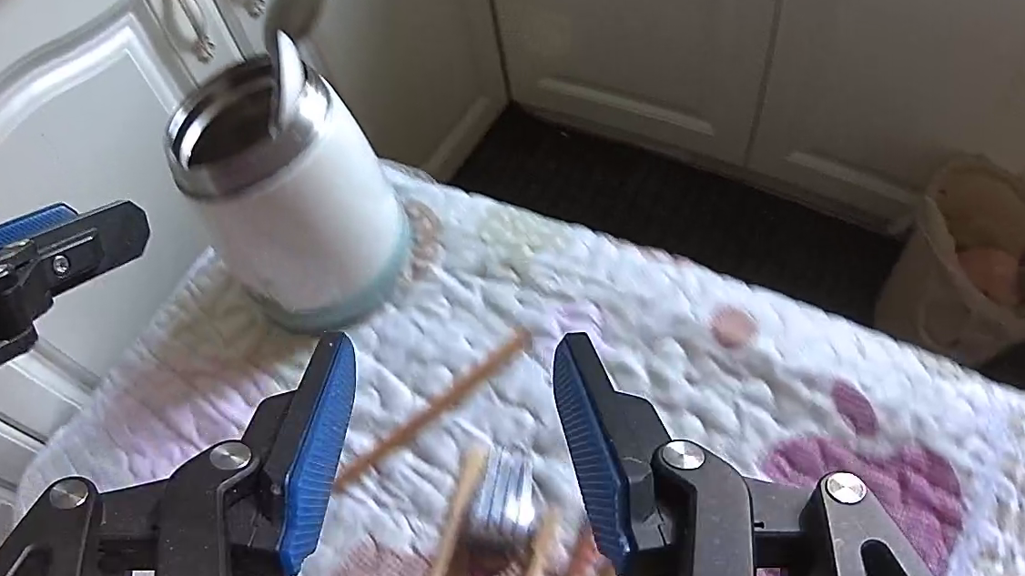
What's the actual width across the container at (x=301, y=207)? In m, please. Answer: I'd put it at 0.089 meters.
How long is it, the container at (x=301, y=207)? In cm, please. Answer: Roughly 15.1 centimeters at its longest.
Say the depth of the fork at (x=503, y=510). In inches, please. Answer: Depth: 8.8 inches.
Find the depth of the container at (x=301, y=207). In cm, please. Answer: That's 24.4 centimeters.
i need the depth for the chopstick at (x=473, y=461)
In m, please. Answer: Maybe 0.242 meters.
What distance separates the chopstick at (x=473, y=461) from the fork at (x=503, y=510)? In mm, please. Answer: That's roughly 28 millimeters.
